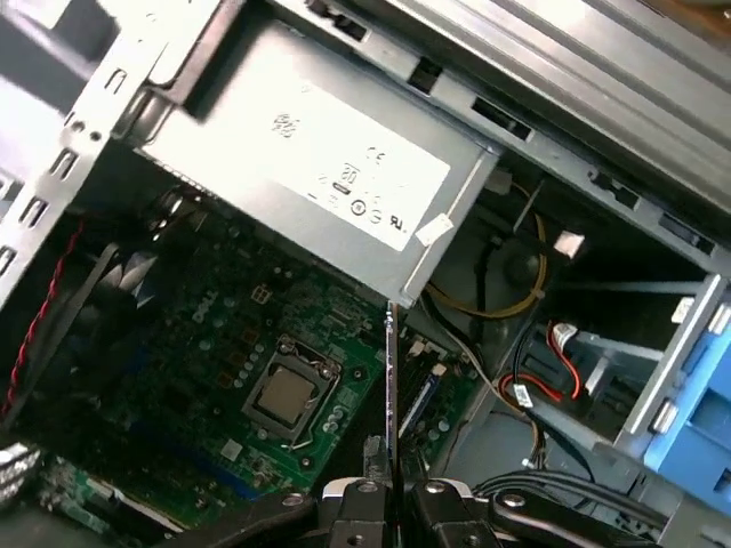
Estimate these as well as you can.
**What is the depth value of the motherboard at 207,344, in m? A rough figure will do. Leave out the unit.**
0.32

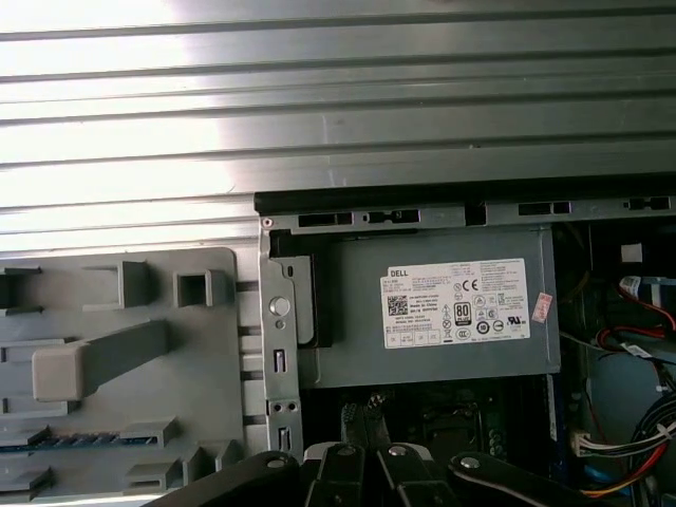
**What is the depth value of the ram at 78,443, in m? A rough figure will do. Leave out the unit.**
0.35

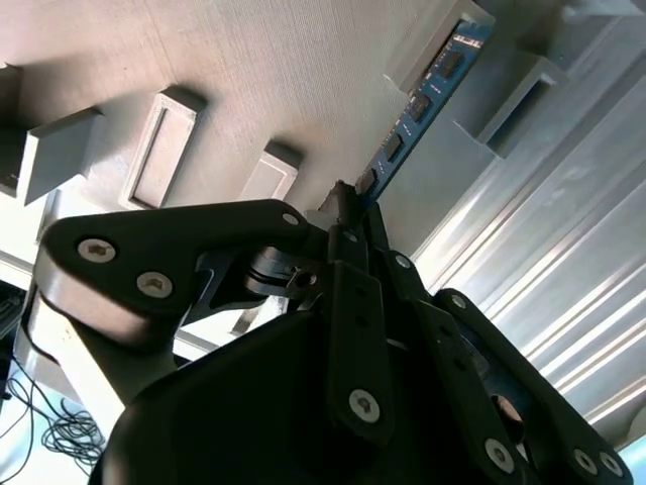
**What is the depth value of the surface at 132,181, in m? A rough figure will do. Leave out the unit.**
0.18

